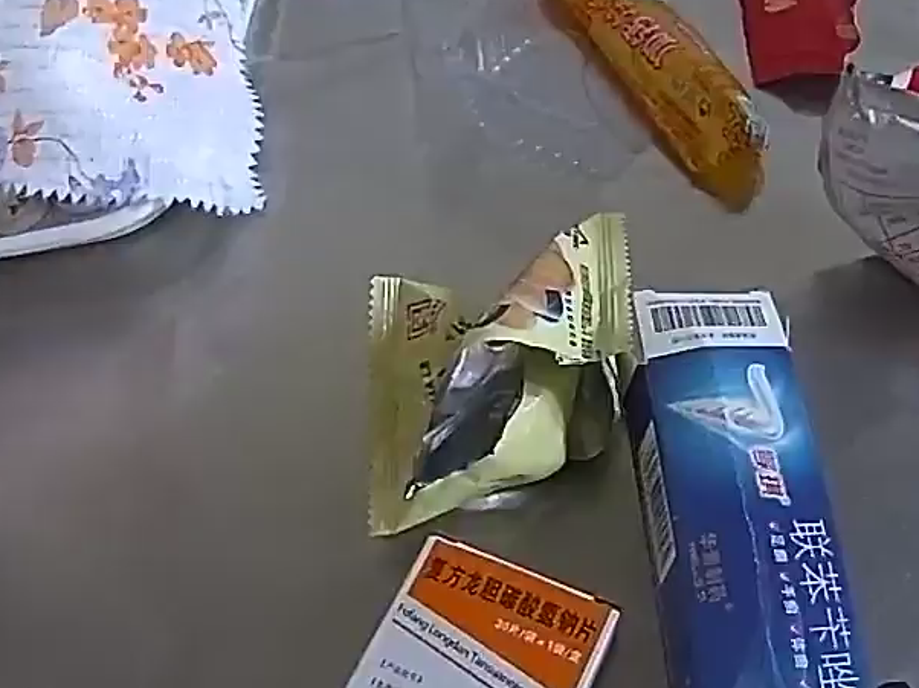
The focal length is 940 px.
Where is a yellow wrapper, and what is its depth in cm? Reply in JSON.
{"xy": [484, 405], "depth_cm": 22.7}
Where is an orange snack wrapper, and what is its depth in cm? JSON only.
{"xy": [654, 54], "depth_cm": 31.5}
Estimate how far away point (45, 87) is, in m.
0.27
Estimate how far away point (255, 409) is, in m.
0.27
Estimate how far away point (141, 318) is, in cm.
29.6
